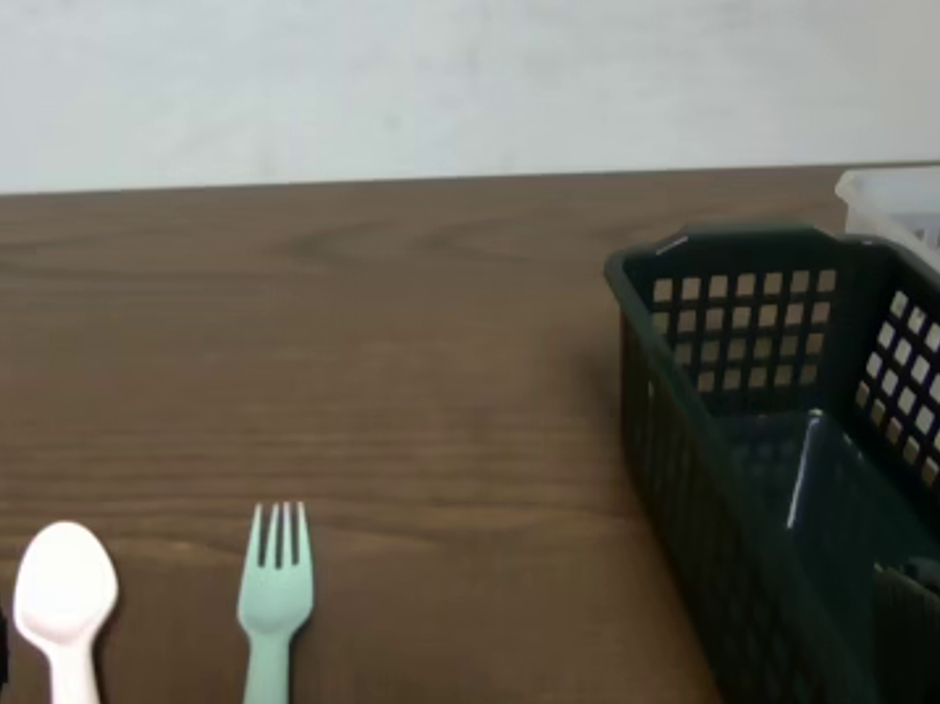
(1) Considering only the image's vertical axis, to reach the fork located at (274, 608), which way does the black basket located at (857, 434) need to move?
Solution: down
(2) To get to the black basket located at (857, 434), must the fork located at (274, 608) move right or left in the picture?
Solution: right
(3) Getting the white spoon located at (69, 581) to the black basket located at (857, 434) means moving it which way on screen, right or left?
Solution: right
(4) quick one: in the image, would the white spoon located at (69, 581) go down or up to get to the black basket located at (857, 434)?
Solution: up
